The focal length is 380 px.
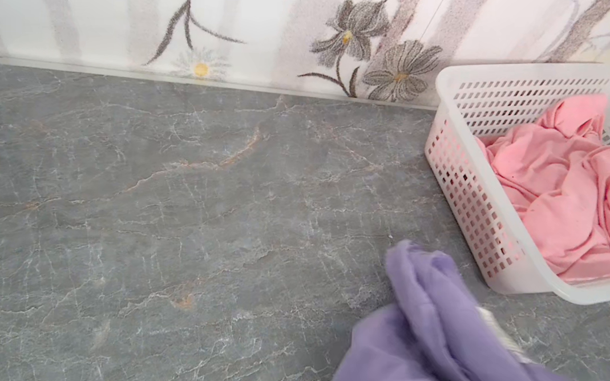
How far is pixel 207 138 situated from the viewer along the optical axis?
45.9cm

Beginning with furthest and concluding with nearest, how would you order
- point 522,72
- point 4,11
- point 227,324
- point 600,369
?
1. point 522,72
2. point 600,369
3. point 4,11
4. point 227,324

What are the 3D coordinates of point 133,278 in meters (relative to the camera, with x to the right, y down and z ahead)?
(-0.166, 0.080, 0.349)

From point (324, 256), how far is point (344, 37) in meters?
0.277

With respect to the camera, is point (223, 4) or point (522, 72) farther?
point (522, 72)

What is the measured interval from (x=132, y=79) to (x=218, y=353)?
1.105ft

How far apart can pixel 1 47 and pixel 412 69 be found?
0.554 m

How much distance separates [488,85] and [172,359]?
0.475m

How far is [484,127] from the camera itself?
57.6 cm

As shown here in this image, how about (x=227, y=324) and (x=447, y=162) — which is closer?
(x=227, y=324)

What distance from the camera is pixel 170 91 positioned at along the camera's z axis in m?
0.479

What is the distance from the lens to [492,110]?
21.77 inches

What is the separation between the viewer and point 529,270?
0.397 m

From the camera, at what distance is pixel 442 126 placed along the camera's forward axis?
1.616ft

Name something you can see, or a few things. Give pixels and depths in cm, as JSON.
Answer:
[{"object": "pink garment", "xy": [582, 190], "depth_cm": 46.3}, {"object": "white basket", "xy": [459, 185], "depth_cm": 48.2}]

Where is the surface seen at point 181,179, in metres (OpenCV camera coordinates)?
(-0.141, -0.012, 0.419)

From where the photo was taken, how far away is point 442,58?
580 millimetres

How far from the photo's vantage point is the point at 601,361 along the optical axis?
1.540 feet
